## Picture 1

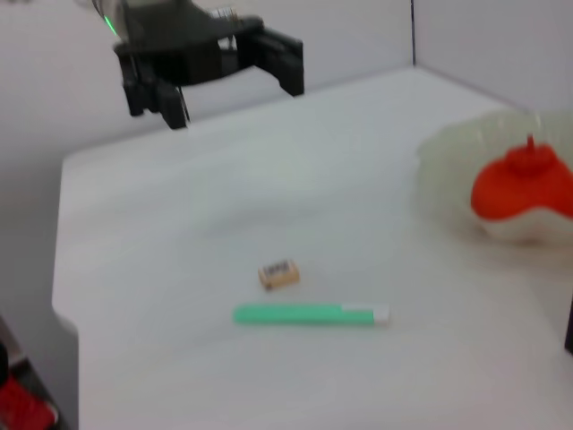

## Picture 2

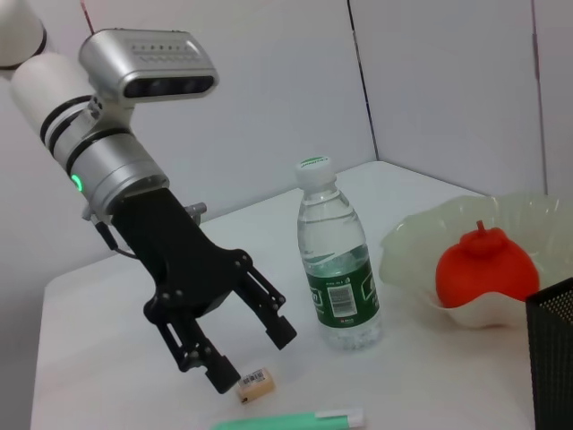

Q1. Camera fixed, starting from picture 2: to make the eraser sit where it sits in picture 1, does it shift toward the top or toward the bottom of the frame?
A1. toward the top

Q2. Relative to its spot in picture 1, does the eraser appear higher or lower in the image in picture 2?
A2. lower

